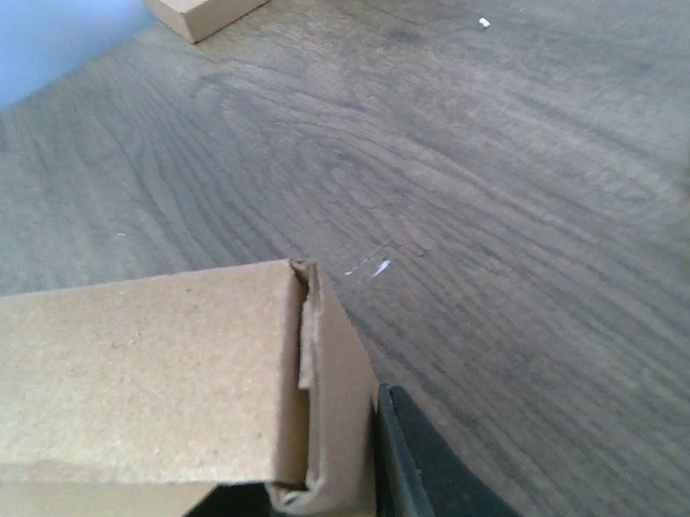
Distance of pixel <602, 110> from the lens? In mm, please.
Its depth is about 238 millimeters.

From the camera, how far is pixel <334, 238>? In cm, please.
Its depth is about 23.6 centimeters.

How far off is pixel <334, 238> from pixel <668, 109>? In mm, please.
Somewhere around 195 millimeters.

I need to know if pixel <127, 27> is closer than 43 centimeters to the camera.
no

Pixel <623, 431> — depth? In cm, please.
It's about 14.7 centimeters away.

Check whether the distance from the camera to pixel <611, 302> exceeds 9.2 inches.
no

